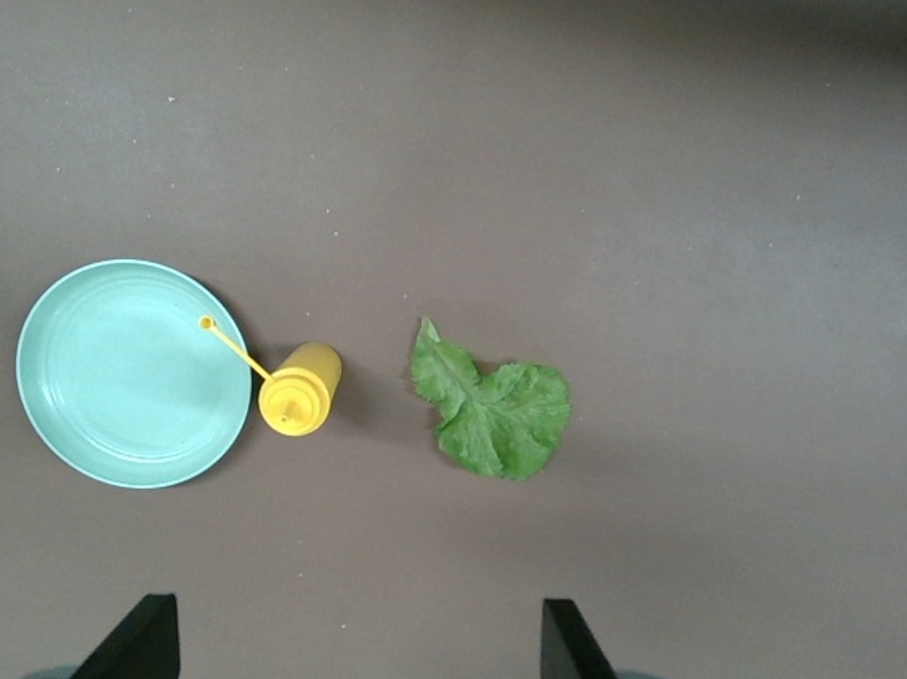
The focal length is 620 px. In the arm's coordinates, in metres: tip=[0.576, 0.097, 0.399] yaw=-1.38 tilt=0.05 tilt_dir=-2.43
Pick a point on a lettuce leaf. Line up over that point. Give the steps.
Lettuce leaf: at (503, 417)
Going straight down, the gripper lands at: (379, 384)
Gap right in the image ≈ 0.111 m
Gap up in the image ≈ -0.031 m
Image right, in the arm's axes = (cos(yaw), sin(yaw)) = (cos(-1.38), sin(-1.38)) = (0.190, -0.982)
Image up, in the arm's axes = (-sin(yaw), cos(yaw)) = (0.982, 0.190)
Move = gap right · image right + gap up · image up = 0.111 · (0.190, -0.982) + (-0.031) · (0.982, 0.190) = (-0.009, -0.115) m
New position = tip + move = (0.576, 0.097) + (-0.009, -0.115) = (0.567, -0.018) m
Distance to move = √((-0.009)² + (-0.115)²) = 0.115 m
Lined up to begin with (within 0.02 m)? 0.115 ≥ 0.02, so no
